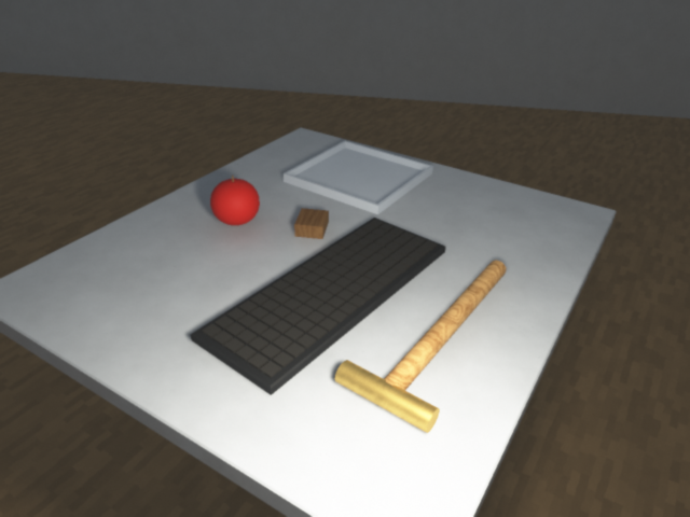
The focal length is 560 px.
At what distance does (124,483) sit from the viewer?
1398 millimetres

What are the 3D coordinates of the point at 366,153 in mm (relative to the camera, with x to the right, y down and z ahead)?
(42, -208, 1102)

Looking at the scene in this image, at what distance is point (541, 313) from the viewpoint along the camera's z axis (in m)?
0.706

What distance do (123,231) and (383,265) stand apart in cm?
40.3

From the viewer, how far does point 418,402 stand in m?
0.547

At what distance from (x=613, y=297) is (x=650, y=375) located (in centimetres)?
39.8

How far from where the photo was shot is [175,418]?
1.827 ft

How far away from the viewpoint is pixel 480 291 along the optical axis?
0.704 meters

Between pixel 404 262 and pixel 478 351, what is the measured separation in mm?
173

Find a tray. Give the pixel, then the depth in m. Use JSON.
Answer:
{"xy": [359, 176], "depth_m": 1.019}

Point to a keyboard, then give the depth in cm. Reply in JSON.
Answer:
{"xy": [316, 303], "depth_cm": 68.7}

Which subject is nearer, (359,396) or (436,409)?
(436,409)

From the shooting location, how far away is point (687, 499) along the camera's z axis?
139.7 centimetres

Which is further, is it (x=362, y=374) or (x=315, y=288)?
(x=315, y=288)

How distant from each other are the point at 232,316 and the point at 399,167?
516mm

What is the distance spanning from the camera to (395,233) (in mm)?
829

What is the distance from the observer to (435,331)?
2.087ft

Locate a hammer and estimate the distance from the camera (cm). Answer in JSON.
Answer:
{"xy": [418, 358], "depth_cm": 60.1}

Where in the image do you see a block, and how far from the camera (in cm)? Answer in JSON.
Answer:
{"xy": [312, 223], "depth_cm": 83.7}

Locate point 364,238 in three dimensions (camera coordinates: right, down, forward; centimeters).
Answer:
(2.9, -2.9, 81.8)

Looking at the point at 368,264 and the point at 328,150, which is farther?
the point at 328,150
